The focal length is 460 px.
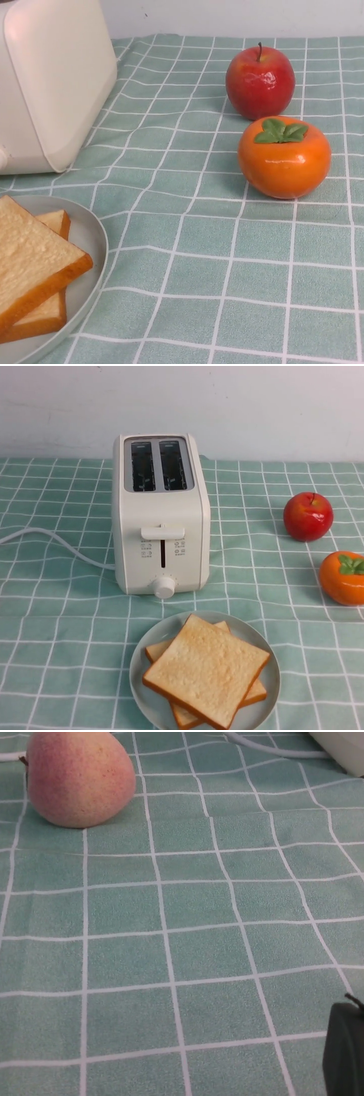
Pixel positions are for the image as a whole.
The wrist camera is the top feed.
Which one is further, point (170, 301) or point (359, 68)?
point (359, 68)

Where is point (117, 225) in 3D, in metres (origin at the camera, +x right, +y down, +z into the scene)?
(-0.056, 0.039, 0.414)

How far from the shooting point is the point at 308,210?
0.399 meters

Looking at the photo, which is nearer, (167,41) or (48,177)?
(48,177)

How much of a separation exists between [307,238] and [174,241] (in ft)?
0.363

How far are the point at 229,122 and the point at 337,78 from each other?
0.575 ft

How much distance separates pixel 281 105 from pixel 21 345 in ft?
1.153

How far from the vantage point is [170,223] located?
0.400m

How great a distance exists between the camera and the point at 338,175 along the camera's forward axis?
434mm

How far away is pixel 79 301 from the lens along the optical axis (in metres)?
0.353

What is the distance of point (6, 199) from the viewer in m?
0.406

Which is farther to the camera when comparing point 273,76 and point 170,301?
point 273,76

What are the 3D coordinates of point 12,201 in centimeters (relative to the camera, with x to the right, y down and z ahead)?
(-14.1, 1.7, 40.4)

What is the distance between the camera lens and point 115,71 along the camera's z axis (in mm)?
611

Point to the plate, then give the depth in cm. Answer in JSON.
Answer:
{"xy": [91, 235], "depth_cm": 40.9}

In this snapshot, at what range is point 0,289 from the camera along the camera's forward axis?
33.0cm

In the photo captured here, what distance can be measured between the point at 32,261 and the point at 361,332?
23.7cm

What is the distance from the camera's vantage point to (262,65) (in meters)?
0.492
